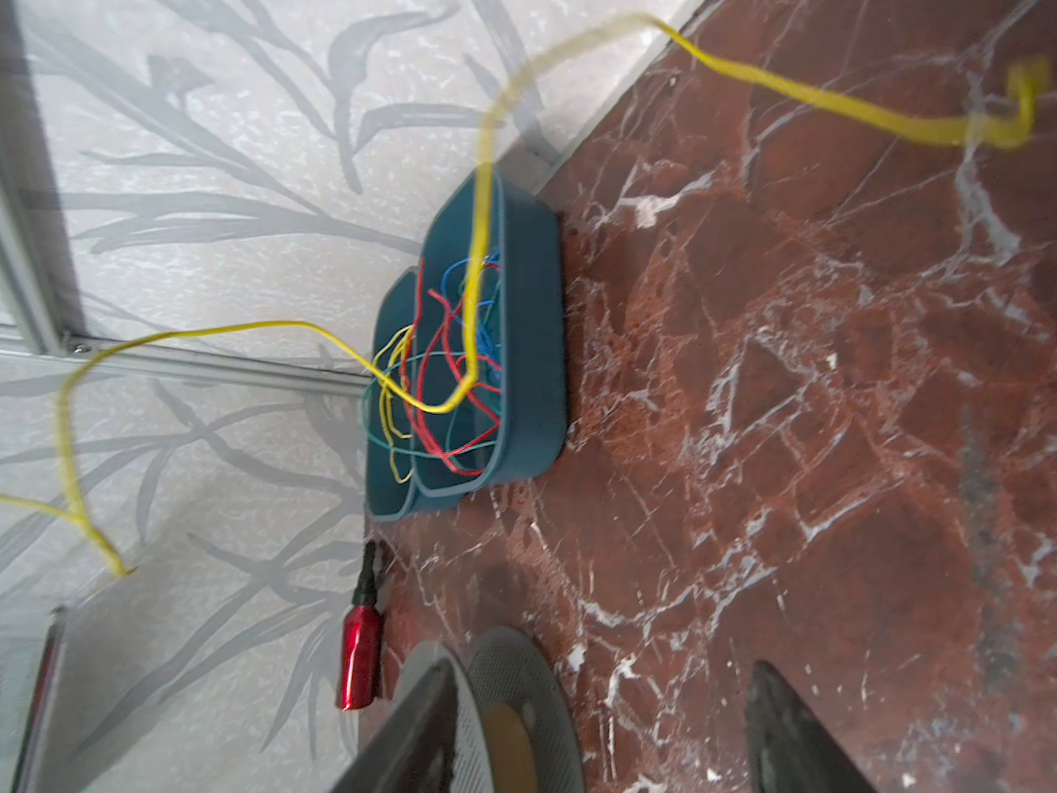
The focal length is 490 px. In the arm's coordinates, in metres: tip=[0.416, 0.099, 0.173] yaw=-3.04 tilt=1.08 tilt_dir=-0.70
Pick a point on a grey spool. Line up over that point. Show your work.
Grey spool: pixel (548, 716)
Where the gripper would land: (918, 598)
Offset right in the image ≈ -0.254 m
Offset up in the image ≈ -0.102 m
Image right, in the arm's axes = (cos(yaw), sin(yaw)) = (cos(-3.04), sin(-3.04)) = (-0.995, -0.101)
Image up, in the arm's axes = (-sin(yaw), cos(yaw)) = (0.101, -0.995)
Move = offset right × image right + offset up × image up = -0.254 × (-0.995, -0.101) + (-0.102) × (0.101, -0.995) = (0.242, 0.127) m
Goal = tip + move = (0.416, 0.099) + (0.242, 0.127) = (0.658, 0.226) m
Distance to move = √(0.242² + 0.127²) = 0.273 m
Already lined up (within 0.02 m)? 0.273 ≥ 0.02, so no
